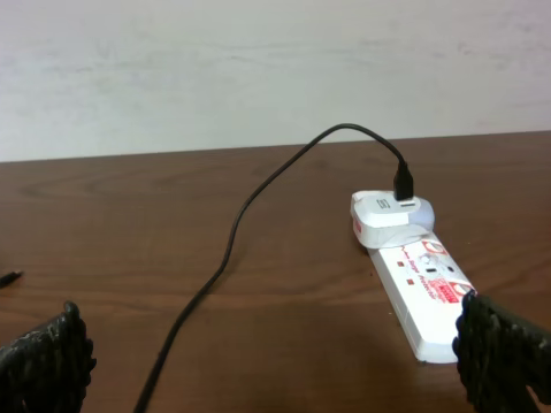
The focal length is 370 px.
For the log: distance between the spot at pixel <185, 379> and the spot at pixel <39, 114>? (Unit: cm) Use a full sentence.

distance from the spot at pixel <185, 379> to the spot at pixel <39, 114> is roughly 50.3 centimeters

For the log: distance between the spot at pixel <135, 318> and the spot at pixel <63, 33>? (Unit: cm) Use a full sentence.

distance from the spot at pixel <135, 318> to the spot at pixel <63, 33> is roughly 42.9 centimeters

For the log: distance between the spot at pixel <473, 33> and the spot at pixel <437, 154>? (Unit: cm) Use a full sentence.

distance from the spot at pixel <473, 33> to the spot at pixel <437, 154> is roughly 18.1 centimeters

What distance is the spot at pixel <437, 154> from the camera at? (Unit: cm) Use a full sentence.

Along the camera's viewing axis, the spot at pixel <437, 154> is 56.8 centimeters out.

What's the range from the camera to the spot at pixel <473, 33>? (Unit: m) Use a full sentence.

The spot at pixel <473, 33> sits 0.548 meters from the camera.

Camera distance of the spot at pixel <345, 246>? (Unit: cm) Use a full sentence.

Along the camera's viewing axis, the spot at pixel <345, 246> is 38.7 centimeters out.

